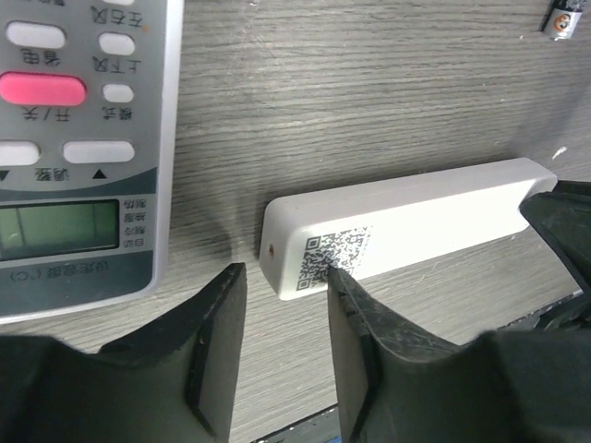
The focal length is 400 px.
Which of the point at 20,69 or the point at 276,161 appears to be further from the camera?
the point at 276,161

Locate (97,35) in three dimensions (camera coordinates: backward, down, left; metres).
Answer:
(-0.075, -0.035, 0.038)

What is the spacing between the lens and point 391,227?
5.96 inches

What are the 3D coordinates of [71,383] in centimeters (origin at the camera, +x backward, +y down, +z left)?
(-3.8, 1.6, 2.2)

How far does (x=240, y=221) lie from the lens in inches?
5.63

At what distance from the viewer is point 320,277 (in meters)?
0.149

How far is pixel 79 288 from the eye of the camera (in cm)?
10.7

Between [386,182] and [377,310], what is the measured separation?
7.4 centimetres

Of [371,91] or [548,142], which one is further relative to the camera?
[548,142]

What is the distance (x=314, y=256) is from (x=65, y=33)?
96mm

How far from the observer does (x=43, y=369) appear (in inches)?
1.32

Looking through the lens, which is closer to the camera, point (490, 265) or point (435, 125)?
point (435, 125)

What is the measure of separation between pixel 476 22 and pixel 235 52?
8.9 cm

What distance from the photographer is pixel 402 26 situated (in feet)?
0.414

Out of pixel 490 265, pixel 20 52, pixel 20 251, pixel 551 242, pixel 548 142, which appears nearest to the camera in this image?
pixel 20 52

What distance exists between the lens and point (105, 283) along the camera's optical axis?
0.110 m

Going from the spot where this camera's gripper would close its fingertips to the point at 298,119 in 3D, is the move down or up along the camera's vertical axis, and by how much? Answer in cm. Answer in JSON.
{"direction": "up", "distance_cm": 5.2}

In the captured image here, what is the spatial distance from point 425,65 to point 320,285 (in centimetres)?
8.8

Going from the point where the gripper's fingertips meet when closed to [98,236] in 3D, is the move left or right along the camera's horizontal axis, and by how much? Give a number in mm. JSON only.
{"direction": "left", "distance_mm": 46}

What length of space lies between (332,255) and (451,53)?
3.30 inches

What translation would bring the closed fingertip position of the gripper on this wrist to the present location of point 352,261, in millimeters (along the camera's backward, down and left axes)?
(-3, -3, -26)

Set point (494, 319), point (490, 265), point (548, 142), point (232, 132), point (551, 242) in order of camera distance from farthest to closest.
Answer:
point (494, 319) → point (490, 265) → point (548, 142) → point (551, 242) → point (232, 132)

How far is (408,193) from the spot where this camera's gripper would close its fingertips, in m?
0.057

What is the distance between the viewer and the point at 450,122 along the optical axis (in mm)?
164

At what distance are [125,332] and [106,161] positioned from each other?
84mm

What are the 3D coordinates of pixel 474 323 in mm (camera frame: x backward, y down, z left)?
(-329, 84, -147)

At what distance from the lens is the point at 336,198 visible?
0.144 meters
